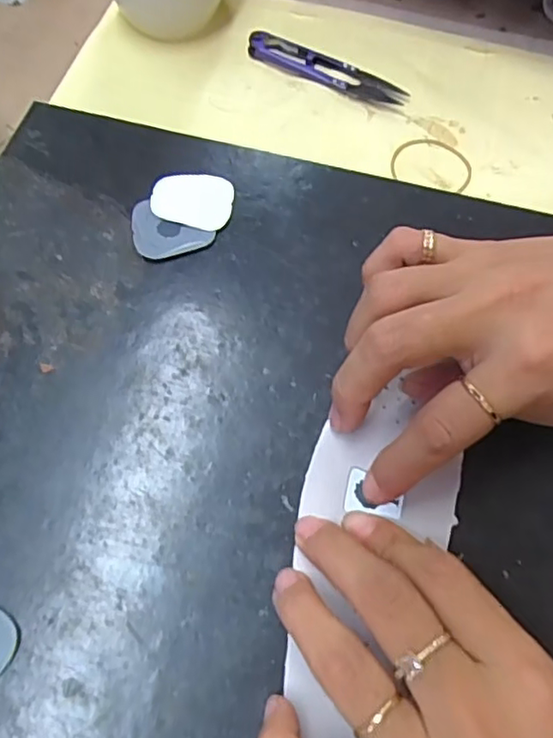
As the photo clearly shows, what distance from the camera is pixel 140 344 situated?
0.262m

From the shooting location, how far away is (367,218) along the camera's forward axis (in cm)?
29.4

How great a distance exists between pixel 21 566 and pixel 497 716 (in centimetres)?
16.5

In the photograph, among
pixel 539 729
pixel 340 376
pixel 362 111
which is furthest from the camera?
pixel 362 111

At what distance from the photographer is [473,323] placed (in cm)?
20.8

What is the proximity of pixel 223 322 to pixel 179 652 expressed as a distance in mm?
131

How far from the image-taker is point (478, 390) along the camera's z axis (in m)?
0.205

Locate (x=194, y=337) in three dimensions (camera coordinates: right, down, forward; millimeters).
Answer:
(-37, -14, 265)

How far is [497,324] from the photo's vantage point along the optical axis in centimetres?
20.7

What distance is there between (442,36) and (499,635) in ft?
1.158

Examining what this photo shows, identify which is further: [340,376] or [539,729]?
[340,376]

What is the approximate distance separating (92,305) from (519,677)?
0.686ft

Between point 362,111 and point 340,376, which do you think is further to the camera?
point 362,111

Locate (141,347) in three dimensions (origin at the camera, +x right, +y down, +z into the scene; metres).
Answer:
(-0.059, -0.010, 0.262)

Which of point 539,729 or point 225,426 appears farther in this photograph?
point 225,426

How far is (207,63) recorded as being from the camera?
1.186 ft

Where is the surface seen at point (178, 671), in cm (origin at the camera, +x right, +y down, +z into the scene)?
(-3.5, 10.6, 21.8)

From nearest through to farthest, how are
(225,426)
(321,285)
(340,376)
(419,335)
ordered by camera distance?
(419,335) < (340,376) < (225,426) < (321,285)

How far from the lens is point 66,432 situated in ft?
0.806

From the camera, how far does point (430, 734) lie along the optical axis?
172 mm

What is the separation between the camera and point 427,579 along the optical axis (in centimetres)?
20.2

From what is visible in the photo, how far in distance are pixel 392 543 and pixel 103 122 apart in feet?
0.818

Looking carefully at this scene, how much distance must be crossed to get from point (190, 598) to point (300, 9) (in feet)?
1.170
